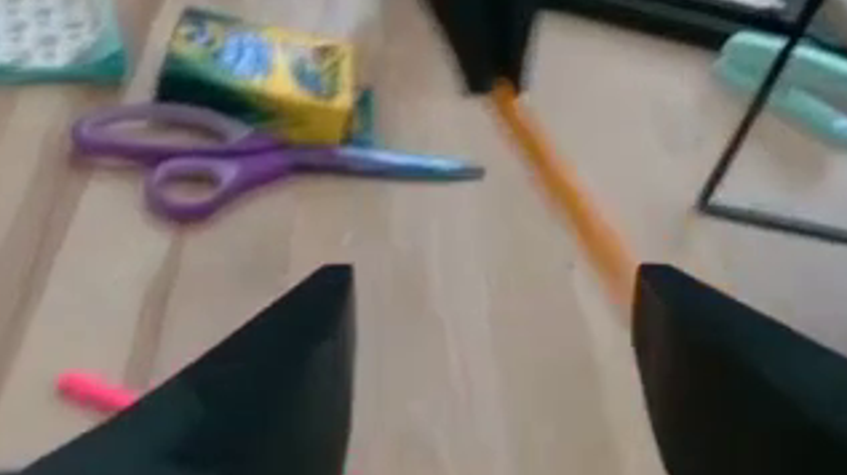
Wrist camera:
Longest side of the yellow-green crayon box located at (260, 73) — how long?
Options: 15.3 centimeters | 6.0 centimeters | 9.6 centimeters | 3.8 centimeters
9.6 centimeters

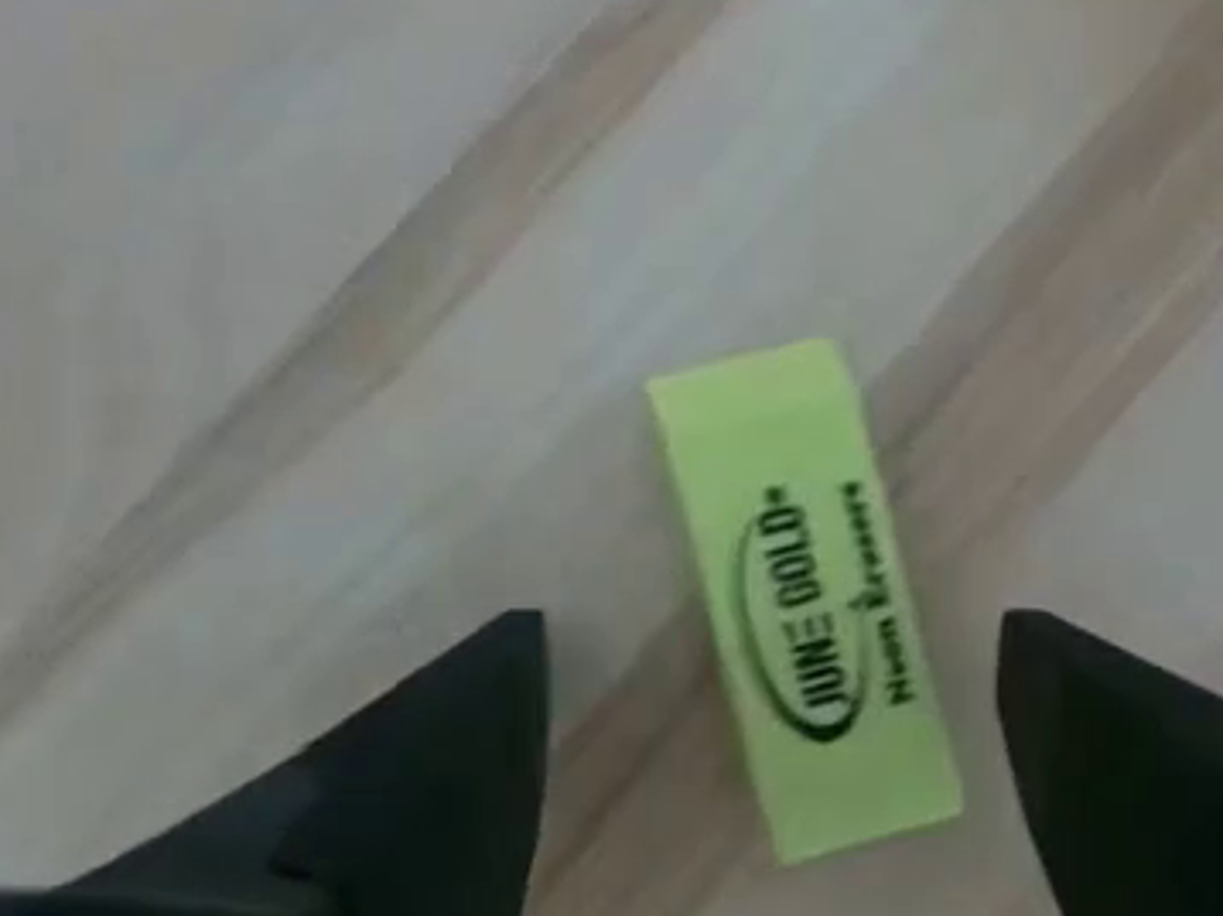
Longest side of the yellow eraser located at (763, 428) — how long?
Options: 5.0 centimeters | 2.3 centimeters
5.0 centimeters

